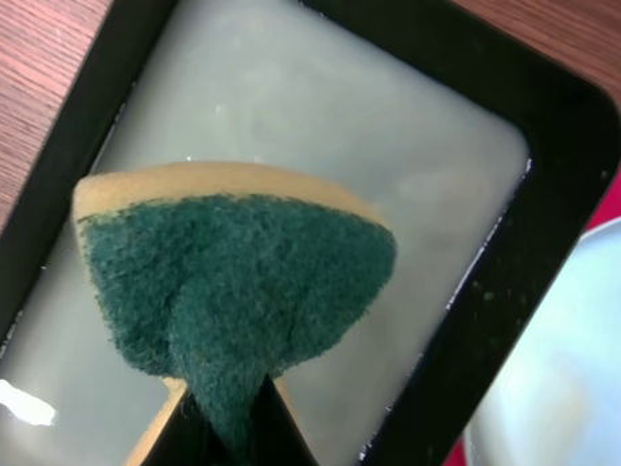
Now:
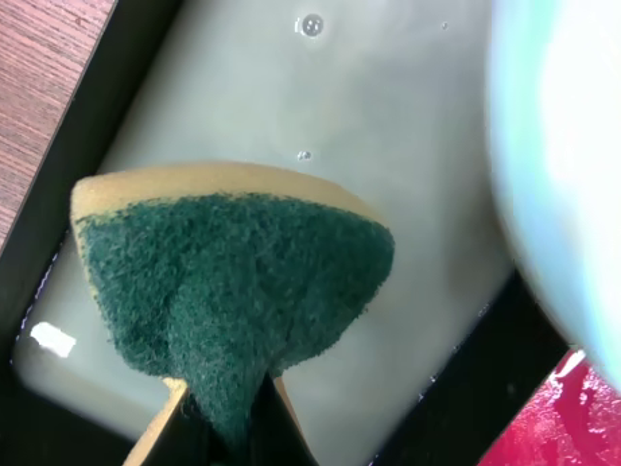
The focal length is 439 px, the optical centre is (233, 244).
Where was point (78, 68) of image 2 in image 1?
[27, 165]
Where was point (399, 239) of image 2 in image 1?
hidden
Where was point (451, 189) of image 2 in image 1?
hidden
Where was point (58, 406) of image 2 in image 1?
out of view
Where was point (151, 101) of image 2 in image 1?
hidden
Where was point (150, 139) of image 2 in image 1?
hidden
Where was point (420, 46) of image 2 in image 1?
[328, 139]
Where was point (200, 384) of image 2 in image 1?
on the gripper
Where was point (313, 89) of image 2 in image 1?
hidden
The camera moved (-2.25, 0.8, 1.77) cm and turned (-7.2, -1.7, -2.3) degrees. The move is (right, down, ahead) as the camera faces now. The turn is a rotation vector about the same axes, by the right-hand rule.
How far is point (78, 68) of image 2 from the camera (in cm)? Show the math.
Match in image 1: (27, 165)
Lens distortion: small
With the camera's turn undone = (27, 165) rotated by (7.2, 1.7, 2.3) degrees = (41, 100)
Disparity in x = 41 − 78 = -37 px
Pixels from centre = 41 − 233 = -192 px
Depth = (focal length × move right − pixels from centre × move ahead) ÷ disparity = (439 × (-2.25) − (-192) × 1.77) ÷ (-37) = (-987.75 − (-339.84)) ÷ (-37) = -647.91 ÷ (-37) = 17.5 cm
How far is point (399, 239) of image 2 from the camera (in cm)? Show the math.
Match in image 1: hidden, so can't triangulate
Estimated depth ≈ 18.2 cm
